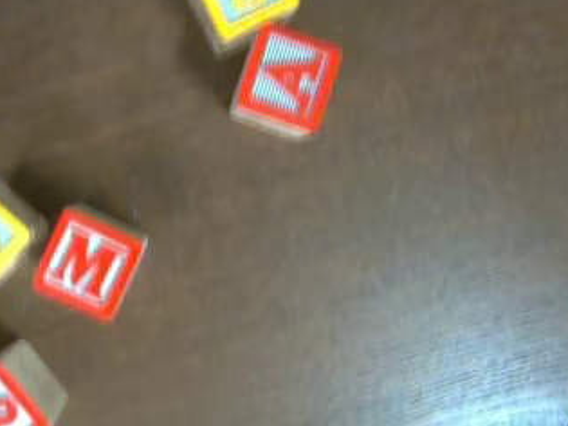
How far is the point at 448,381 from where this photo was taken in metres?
0.254

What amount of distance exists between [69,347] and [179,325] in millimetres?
45

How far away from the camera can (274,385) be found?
241 mm

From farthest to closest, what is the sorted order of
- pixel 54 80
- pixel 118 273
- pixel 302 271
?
pixel 302 271
pixel 54 80
pixel 118 273

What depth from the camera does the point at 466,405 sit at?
0.841ft

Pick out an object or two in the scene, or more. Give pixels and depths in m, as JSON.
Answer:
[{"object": "block", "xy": [289, 78], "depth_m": 0.202}]

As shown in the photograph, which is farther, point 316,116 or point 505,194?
point 505,194

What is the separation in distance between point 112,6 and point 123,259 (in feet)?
0.320

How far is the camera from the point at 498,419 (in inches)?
10.21

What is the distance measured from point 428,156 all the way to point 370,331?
76 millimetres

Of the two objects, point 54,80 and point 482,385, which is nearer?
point 54,80

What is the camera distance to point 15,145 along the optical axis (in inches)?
8.55

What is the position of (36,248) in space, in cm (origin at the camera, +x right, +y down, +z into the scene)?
(-9.6, 1.4, 21.9)

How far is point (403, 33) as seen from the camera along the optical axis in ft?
0.786

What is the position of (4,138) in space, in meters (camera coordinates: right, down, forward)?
(-0.107, -0.029, 0.216)

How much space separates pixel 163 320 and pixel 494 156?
15.2cm

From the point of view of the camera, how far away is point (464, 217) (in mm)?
250

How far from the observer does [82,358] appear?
0.227 meters
